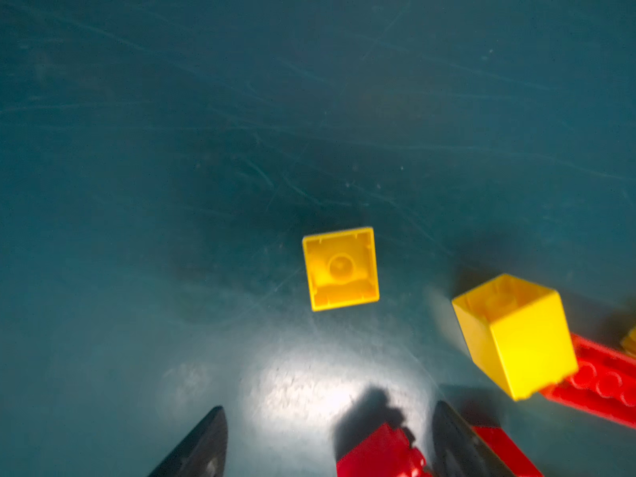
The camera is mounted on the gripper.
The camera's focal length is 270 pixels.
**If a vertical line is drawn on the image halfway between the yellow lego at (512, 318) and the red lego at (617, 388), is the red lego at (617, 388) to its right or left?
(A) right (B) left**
(A) right

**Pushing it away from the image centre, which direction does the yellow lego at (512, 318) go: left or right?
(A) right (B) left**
(A) right

